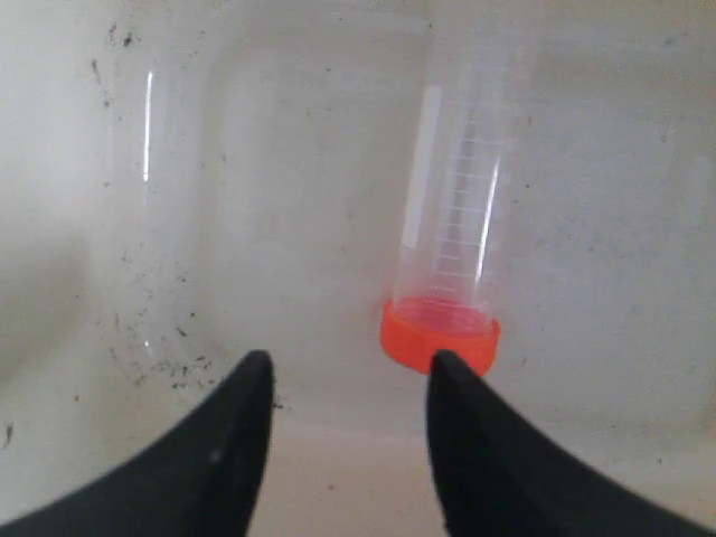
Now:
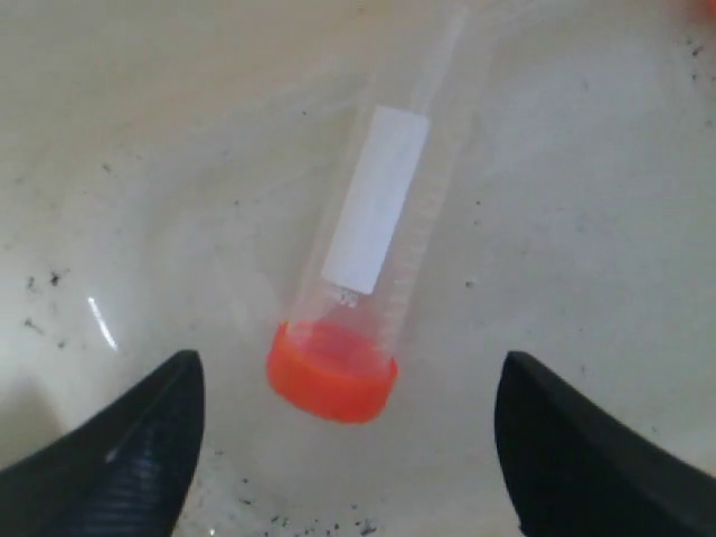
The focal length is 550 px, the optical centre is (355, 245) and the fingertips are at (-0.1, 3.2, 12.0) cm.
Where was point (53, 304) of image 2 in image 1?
[118, 63]
